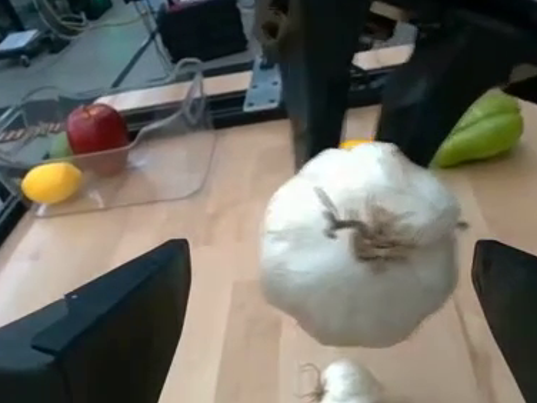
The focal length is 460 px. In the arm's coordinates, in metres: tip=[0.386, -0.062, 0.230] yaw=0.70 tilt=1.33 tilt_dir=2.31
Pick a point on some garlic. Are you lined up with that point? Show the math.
Garlic: pixel (362, 213)
Spot straight below the gripper: (335, 268)
Offset right in the image: about 0.007 m
Offset up in the image: about -0.004 m
Image right, in the arm's axes = (cos(yaw), sin(yaw)) = (cos(0.70), sin(0.70)) = (0.765, 0.644)
Image up, in the arm's axes = (-sin(yaw), cos(yaw)) = (-0.644, 0.765)
Move = offset right * image right + offset up * image up = 0.007 * (0.765, 0.644) + (-0.004) * (-0.644, 0.765) = (0.008, 0.001) m
New position = tip + move = (0.386, -0.062) + (0.008, 0.001) = (0.394, -0.061) m
Distance to move = sqrt(0.008^2 + 0.001^2) = 0.008 m
Lined up (within 0.02 m)? 0.008 < 0.02, so yes
